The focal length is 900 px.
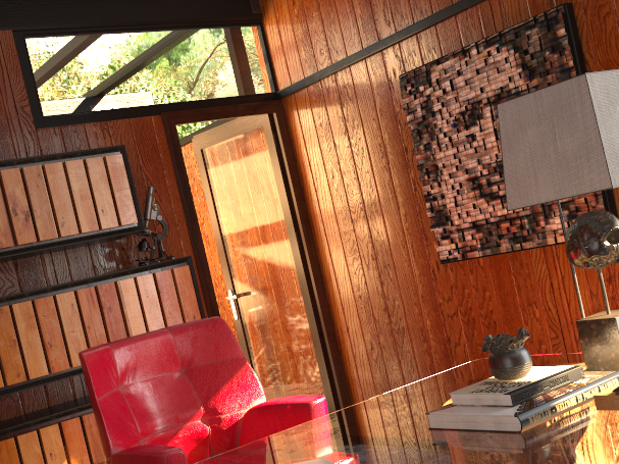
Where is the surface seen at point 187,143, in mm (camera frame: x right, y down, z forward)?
(-775, -559, 5737)

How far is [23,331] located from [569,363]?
84.3 inches

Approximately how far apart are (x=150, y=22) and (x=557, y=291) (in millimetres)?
2341

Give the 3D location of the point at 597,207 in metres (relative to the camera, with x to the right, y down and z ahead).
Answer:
(1.07, -0.09, 3.43)

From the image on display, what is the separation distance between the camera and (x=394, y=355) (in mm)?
4555

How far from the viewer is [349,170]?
181 inches

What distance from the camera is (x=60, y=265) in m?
4.05

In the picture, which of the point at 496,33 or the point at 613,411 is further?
the point at 496,33

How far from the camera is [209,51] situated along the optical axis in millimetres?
4729

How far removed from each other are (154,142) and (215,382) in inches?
66.9

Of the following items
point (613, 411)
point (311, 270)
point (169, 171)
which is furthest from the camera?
point (311, 270)

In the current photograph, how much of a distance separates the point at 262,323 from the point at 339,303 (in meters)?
0.59

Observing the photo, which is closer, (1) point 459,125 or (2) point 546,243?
(2) point 546,243

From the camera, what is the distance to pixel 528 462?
66.1 inches

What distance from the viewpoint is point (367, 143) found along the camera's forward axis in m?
4.45

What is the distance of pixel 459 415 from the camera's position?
204 cm

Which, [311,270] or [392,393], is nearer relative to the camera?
[392,393]

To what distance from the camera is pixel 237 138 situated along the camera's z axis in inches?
202

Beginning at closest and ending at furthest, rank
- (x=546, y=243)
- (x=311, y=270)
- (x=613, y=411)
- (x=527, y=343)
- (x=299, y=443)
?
(x=613, y=411) → (x=299, y=443) → (x=546, y=243) → (x=527, y=343) → (x=311, y=270)

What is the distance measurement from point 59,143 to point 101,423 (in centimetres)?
178

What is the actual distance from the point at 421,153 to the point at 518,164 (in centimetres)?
176

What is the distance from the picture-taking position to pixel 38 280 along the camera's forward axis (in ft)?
13.0

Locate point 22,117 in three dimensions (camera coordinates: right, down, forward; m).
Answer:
(-1.29, -0.51, 4.05)
